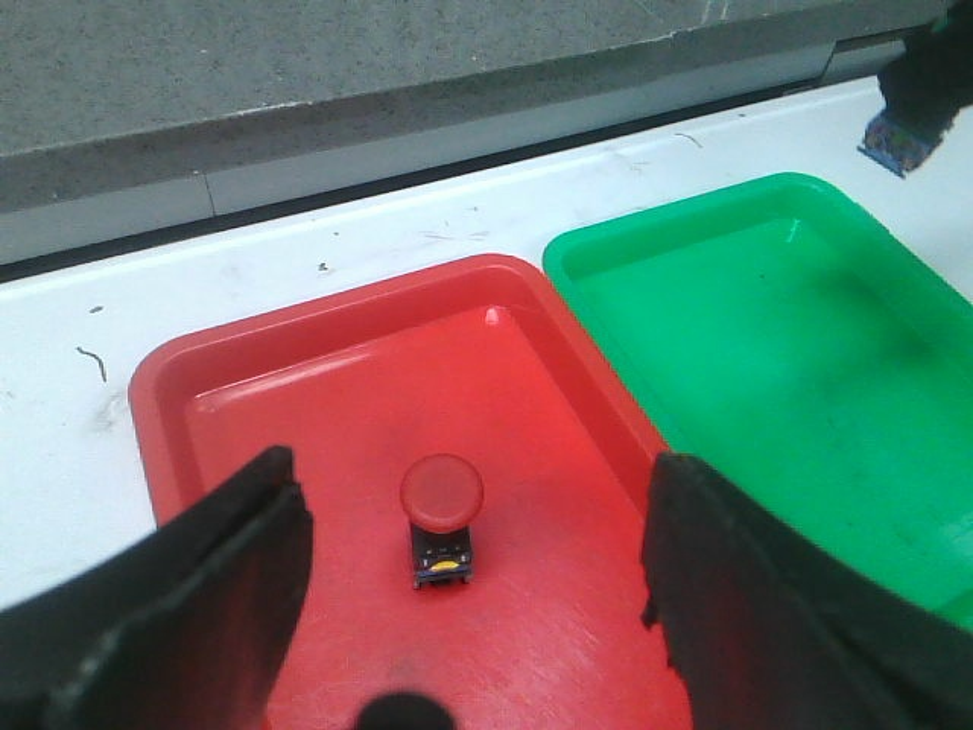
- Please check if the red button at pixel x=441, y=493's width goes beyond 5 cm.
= no
